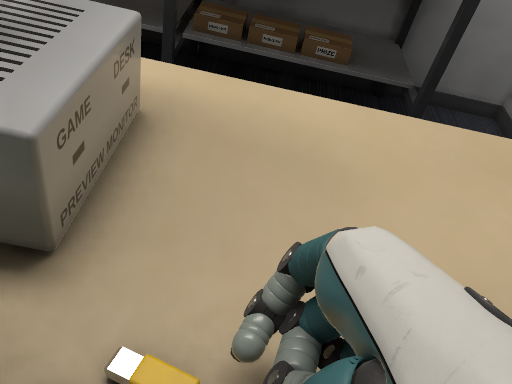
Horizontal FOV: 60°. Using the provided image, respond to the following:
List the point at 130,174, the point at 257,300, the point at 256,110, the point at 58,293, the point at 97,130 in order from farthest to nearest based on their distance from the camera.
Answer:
1. the point at 256,110
2. the point at 130,174
3. the point at 97,130
4. the point at 58,293
5. the point at 257,300

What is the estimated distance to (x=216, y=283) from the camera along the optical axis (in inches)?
9.71

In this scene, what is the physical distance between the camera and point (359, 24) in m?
2.133

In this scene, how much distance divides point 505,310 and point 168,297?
0.205m

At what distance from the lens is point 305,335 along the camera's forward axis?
17.1 cm

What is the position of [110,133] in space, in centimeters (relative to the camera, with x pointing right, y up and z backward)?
(-9.7, 3.9, -29.3)

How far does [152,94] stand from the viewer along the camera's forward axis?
0.380m

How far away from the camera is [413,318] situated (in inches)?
3.61

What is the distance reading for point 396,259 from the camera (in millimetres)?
115

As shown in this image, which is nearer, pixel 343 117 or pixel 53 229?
pixel 53 229

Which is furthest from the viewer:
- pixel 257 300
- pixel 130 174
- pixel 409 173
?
pixel 409 173

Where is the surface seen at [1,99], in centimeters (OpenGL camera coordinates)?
(-11.7, 4.3, -20.3)

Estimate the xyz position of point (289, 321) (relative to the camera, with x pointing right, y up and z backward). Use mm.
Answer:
(14, -53, -180)

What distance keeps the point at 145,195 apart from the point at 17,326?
0.109 m

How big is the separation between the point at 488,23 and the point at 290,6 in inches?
36.80

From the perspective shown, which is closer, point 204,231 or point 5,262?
point 5,262

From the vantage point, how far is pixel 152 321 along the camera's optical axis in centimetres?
22.2

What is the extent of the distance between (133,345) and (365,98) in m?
2.223

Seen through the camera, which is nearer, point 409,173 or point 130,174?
point 130,174

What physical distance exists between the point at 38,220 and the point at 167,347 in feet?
0.299

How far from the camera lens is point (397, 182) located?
0.351 metres

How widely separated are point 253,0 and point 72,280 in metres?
2.113

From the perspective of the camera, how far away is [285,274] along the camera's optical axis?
0.182 m
